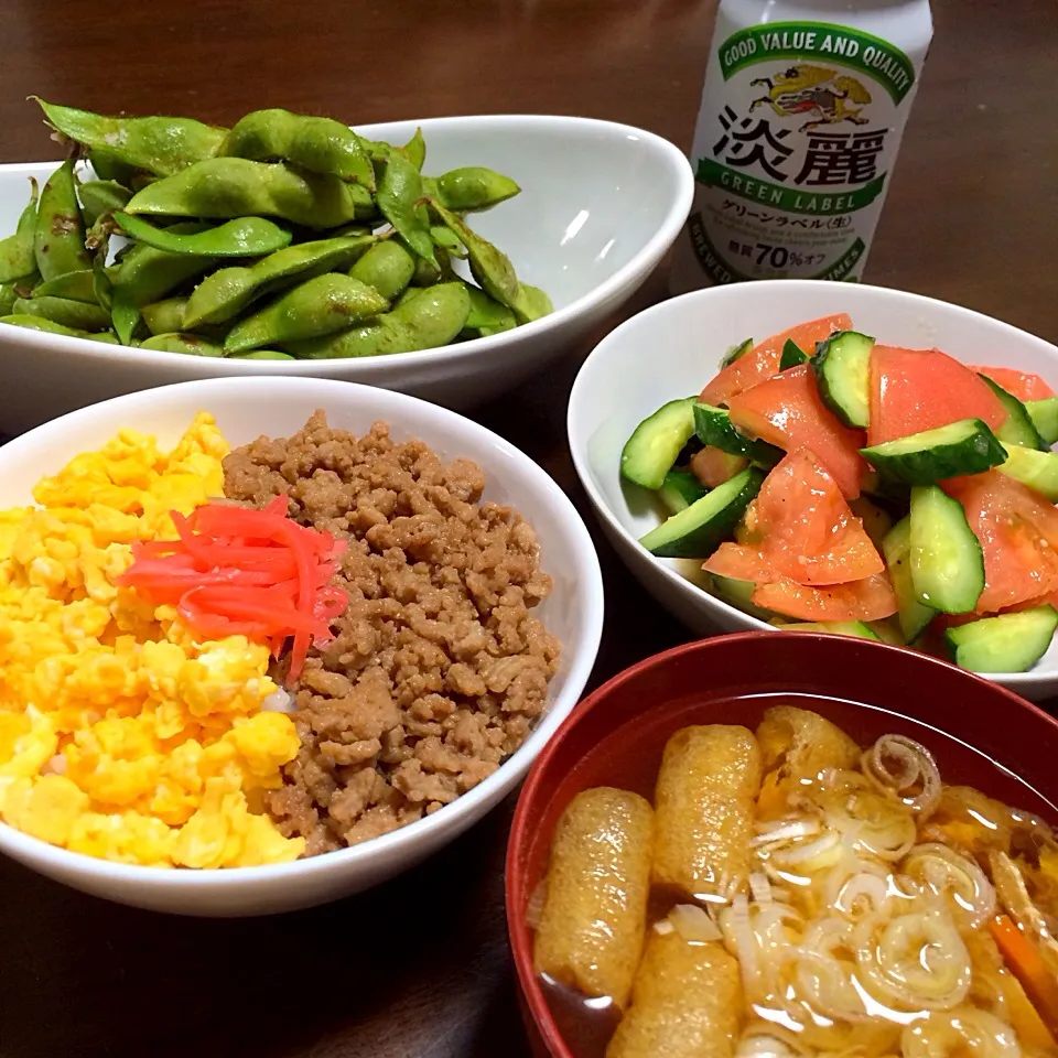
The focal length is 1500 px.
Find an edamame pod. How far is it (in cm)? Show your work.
Pixel: (254, 195)
Endpoints: (137, 193), (373, 200)
Size in pixels = √((373 − 137)² + (200 − 193)²) = 236 px
Real size ≈ 6.1 cm
Depth = focal length × real size / size in pixels = 1500 × 6.1 / 236 = 38.8 cm
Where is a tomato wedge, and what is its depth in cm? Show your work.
Pixel: (800, 532)
Endpoints: (710, 557), (862, 524)
Size in pixels = √((862 − 710)² + (557 − 524)²) = 156 px
Real size ≈ 3.5 cm
Depth = focal length × real size / size in pixels = 1500 × 3.5 / 156 = 33.7 cm
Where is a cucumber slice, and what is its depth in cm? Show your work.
Pixel: (938, 453)
Endpoints: (871, 463), (1001, 444)
Size in pixels = √((1001 − 871)² + (463 − 444)²) = 131 px
Real size ≈ 2.9 cm
Depth = focal length × real size / size in pixels = 1500 × 2.9 / 131 = 33.2 cm
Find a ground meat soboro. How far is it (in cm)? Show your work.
Pixel: (402, 629)
Endpoints: (386, 424), (416, 818)
Size in pixels = √((416 − 386)² + (818 − 424)²) = 395 px
Real size ≈ 8.2 cm
Depth = focal length × real size / size in pixels = 1500 × 8.2 / 395 = 31.1 cm
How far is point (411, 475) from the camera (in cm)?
34.2
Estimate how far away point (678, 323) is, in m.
0.408
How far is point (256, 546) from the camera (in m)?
0.315
